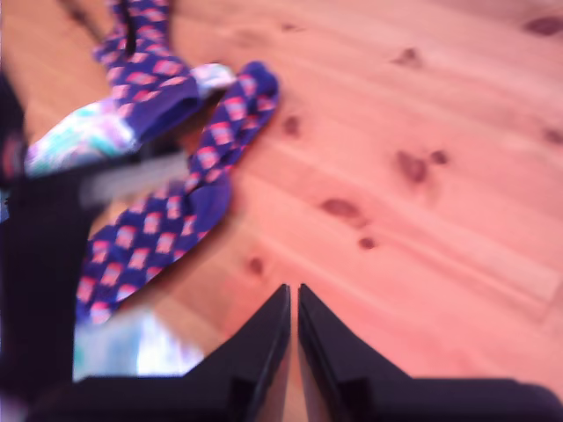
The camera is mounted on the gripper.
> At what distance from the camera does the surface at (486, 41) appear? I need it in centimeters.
42.2 cm.
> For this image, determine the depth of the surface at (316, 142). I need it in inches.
16.0 in.
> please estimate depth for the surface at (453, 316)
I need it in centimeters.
32.4 cm.
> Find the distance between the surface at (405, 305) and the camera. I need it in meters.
0.332 m.
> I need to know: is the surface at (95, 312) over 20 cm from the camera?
Yes.
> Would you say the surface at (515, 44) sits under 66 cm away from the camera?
Yes.
